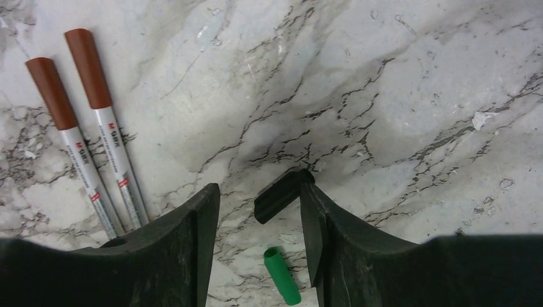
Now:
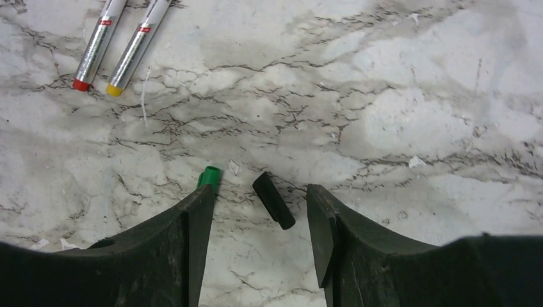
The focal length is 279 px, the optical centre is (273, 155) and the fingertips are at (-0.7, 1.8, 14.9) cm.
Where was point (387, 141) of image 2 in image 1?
[428, 120]
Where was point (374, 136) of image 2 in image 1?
[407, 125]
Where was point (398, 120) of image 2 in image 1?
[424, 89]
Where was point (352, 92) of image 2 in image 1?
[347, 97]
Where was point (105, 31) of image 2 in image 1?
[101, 202]
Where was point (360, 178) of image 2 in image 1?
[423, 175]
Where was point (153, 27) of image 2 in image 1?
[129, 173]
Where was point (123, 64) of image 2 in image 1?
[133, 218]
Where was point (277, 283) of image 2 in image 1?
out of view
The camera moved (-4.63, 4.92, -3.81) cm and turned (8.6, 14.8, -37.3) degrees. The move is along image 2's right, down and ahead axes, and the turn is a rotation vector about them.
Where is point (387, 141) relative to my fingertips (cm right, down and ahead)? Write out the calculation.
In image 1: (428, 120)
Lens distortion: small
Corrected for the turn = (428, 120) rotated by (-8.6, -14.8, 37.3) degrees = (328, 232)
Shift in y = 232 − 141 = 91 px
Pixels from centre = 232 − 155 = 77 px
Depth = (focal length × move down − pixels from centre × move ahead) ÷ shift = (279 × 4.92 − 77 × (-3.81)) ÷ 91 = (1372.68 − (-293.37)) ÷ 91 = 1666.05 ÷ 91 = 18.3 cm
Right of the camera = (x − centre x) × depth ÷ focal length = (387 − 273) × 18.3 ÷ 279 = 7.5 cm
Down from the camera = (y − centre y) × depth ÷ focal length = (141 − 155) × 18.3 ÷ 279 = -0.9 cm
Offset = (right, down, depth) − fingertips = (7.5, -0.9, 18.3) − (-0.7, 1.8, 14.9) = (8.2, -2.7, 3.4) cm
Between the fingers? no
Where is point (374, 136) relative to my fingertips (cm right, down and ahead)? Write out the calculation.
In image 1: (407, 125)
Lens distortion: small
Corrected for the turn = (407, 125) rotated by (-8.6, -14.8, 37.3) degrees = (311, 225)
Shift in y = 225 − 136 = 89 px
Pixels from centre = 225 − 155 = 70 px
Depth = (focal length × move down − pixels from centre × move ahead) ÷ shift = (279 × 4.92 − 70 × (-3.81)) ÷ 89 = (1372.68 − (-266.7)) ÷ 89 = 1639.38 ÷ 89 = 18.4 cm
Right of the camera = (x − centre x) × depth ÷ focal length = (374 − 273) × 18.4 ÷ 279 = 6.7 cm
Down from the camera = (y − centre y) × depth ÷ focal length = (136 − 155) × 18.4 ÷ 279 = -1.3 cm
Offset = (right, down, depth) − fingertips = (6.7, -1.3, 18.4) − (-0.7, 1.8, 14.9) = (7.4, -3.1, 3.5) cm
Between the fingers? no
